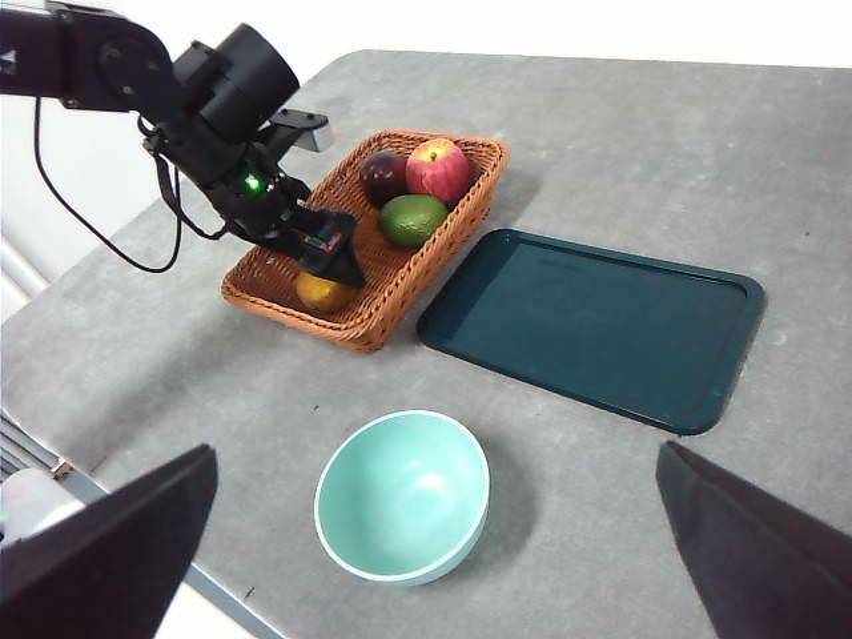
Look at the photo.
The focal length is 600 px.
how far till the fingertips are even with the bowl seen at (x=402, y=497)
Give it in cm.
26.4 centimetres

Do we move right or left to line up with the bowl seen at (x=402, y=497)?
left

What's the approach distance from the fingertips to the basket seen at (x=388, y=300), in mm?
384 millimetres

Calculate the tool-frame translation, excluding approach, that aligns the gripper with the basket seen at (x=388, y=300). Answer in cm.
left 4.2 centimetres and down 10.1 centimetres

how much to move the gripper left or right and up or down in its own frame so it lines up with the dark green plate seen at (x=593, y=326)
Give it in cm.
right 13.4 centimetres and down 12.2 centimetres

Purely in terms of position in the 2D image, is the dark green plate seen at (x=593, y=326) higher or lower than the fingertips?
higher

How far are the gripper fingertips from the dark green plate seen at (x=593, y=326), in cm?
41.4 centimetres

